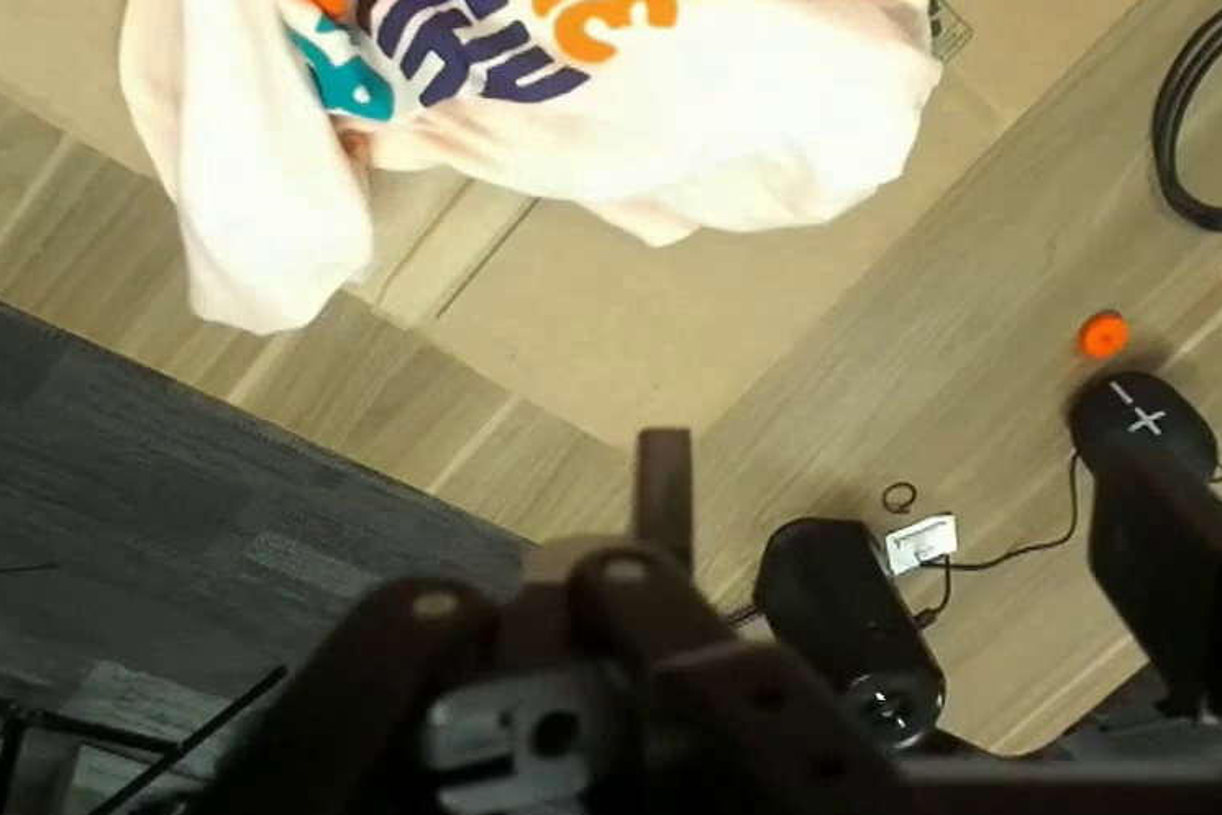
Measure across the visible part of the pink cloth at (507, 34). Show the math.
Physical size ~ 27.7 cm
Endpoints: (122, 34), (927, 34)
Size in pixels = 927 - 122 = 805 px
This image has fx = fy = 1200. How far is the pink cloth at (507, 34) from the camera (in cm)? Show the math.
Distance = focal length * physical size / size in pixels = 1200 * 27.7 / 805 = 41.3 cm
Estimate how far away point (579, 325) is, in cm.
52.5
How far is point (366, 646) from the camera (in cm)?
10.9
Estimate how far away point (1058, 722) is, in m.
1.331
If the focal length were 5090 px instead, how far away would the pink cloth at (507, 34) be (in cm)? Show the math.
Distance = focal length * physical size / size in pixels = 5090 * 27.7 / 805 = 175.1 cm
